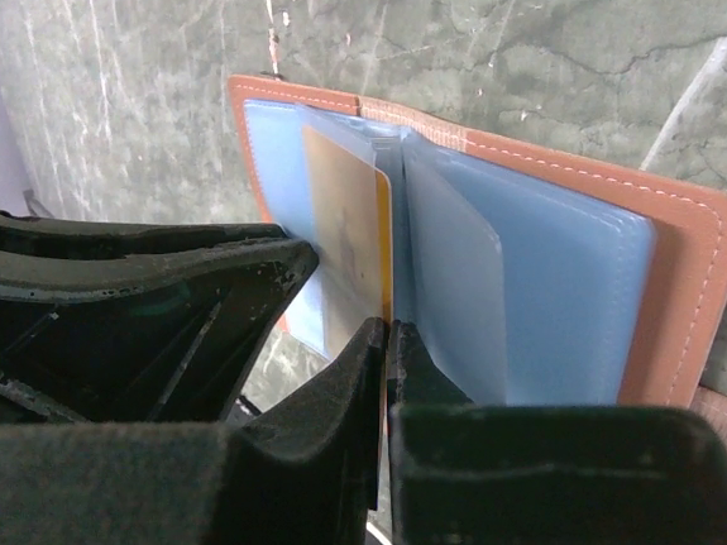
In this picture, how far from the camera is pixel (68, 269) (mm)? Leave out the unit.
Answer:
130
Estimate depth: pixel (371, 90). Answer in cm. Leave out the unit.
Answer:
15.1
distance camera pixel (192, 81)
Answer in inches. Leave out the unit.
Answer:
9.2
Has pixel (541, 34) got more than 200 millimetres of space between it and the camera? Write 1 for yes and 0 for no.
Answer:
0
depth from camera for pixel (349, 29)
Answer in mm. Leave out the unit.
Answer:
150
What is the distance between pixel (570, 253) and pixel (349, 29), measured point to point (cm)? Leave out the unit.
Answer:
8.8
